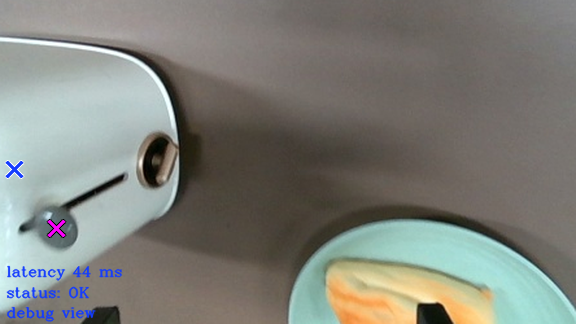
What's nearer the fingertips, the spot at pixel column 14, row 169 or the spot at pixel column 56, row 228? the spot at pixel column 56, row 228
